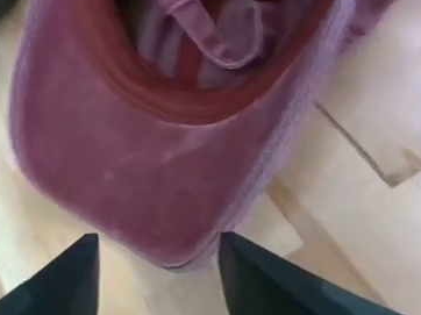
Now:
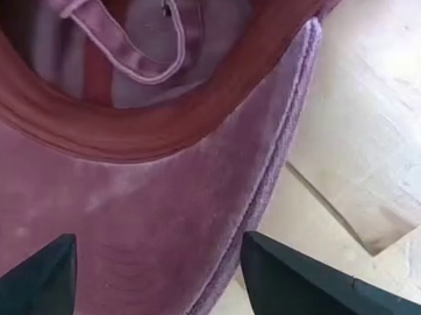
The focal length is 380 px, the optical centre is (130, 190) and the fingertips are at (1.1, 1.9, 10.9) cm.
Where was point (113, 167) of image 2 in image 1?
[186, 128]
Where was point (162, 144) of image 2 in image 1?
[225, 111]
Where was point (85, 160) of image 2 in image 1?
[166, 122]
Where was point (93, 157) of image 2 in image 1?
[173, 120]
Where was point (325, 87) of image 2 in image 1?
[365, 54]
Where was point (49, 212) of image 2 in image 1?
[133, 161]
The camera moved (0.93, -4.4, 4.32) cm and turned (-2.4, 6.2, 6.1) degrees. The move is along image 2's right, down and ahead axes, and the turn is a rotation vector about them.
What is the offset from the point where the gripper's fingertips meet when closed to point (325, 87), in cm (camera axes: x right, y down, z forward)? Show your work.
Same point in image 1: (365, 54)
Lens distortion: small
Corrected for the turn = (365, 54) rotated by (2.4, -6.2, -6.1) degrees = (299, 23)
Shift in y = 23 - 87 = -64 px
Pixels from centre = 23 - 190 = -167 px
Depth = (focal length * move down - pixels from centre * move ahead) / shift = (380 * (-4.4) - (-167) * 4.32) / (-64) = (-1672 - (-721.44)) / (-64) = -950.56 / (-64) = 14.9 cm
Right of the camera = (x - centre x) * depth / focal length = (325 - 130) * 14.9 / 380 = 7.6 cm
Down from the camera = (y - centre y) * depth / focal length = (87 - 190) * 14.9 / 380 = -4.0 cm
Offset = (right, down, depth) - fingertips = (7.6, -4.0, 14.9) - (1.1, 1.9, 10.9) = (6.5, -5.9, 4.0) cm
Between the fingers? no
